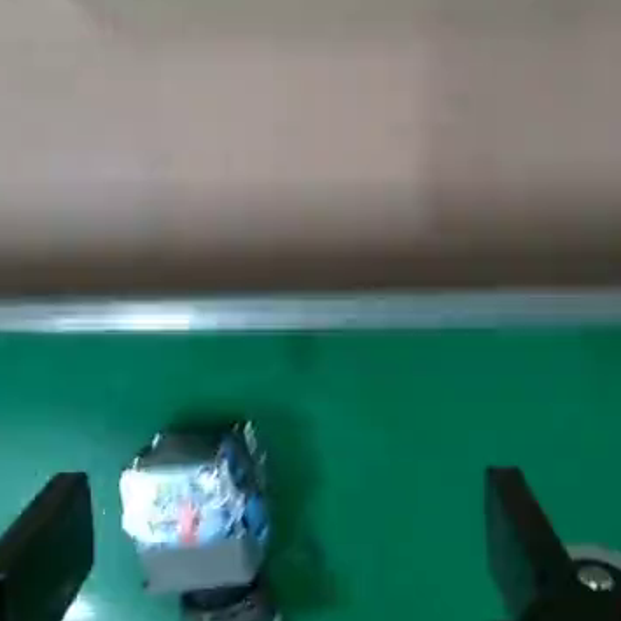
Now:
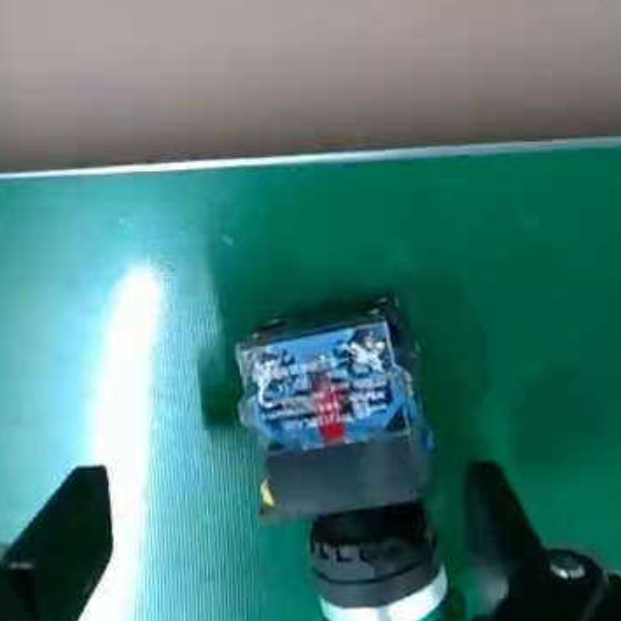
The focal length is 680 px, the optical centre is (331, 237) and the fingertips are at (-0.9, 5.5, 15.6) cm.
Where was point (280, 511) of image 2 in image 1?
[155, 588]
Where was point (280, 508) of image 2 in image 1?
[155, 585]
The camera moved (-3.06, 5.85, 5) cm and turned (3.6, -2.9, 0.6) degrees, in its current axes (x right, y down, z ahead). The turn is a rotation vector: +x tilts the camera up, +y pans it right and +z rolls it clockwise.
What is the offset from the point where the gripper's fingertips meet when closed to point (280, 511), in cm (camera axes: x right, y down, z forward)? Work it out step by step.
In image 1: (155, 588)
Lens distortion: small
With the camera's turn undone = (155, 588) rotated by (-3.6, 2.9, -0.6) degrees = (190, 641)
Shift in y = 641 - 511 = 130 px
Pixels from centre = 641 - 237 = 404 px
Depth = (focal length * move down - pixels from centre * move ahead) / shift = (680 * 5.85 - 404 * 5) / 130 = (3978 - 2020) / 130 = 1958 / 130 = 15.1 cm
Right of the camera = (x - centre x) * depth / focal length = (280 - 331) * 15.1 / 680 = -1.1 cm
Down from the camera = (y - centre y) * depth / focal length = (511 - 237) * 15.1 / 680 = 6.1 cm
From the fingertips = (right, down, depth) - fingertips = (-1.1, 6.1, 15.1) - (-0.9, 5.5, 15.6) = (-0.2, 0.6, -0.5) cm
Between the fingers? yes
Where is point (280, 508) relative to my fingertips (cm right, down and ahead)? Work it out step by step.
In image 1: (155, 585)
Lens distortion: small
With the camera's turn undone = (155, 585) rotated by (-3.6, 2.9, -0.6) degrees = (190, 638)
Shift in y = 638 - 508 = 130 px
Pixels from centre = 638 - 237 = 401 px
Depth = (focal length * move down - pixels from centre * move ahead) / shift = (680 * 5.85 - 401 * 5) / 130 = (3978 - 2005) / 130 = 1973 / 130 = 15.2 cm
Right of the camera = (x - centre x) * depth / focal length = (280 - 331) * 15.2 / 680 = -1.1 cm
Down from the camera = (y - centre y) * depth / focal length = (508 - 237) * 15.2 / 680 = 6.1 cm
From the fingertips = (right, down, depth) - fingertips = (-1.1, 6.1, 15.2) - (-0.9, 5.5, 15.6) = (-0.2, 0.6, -0.4) cm
Between the fingers? yes
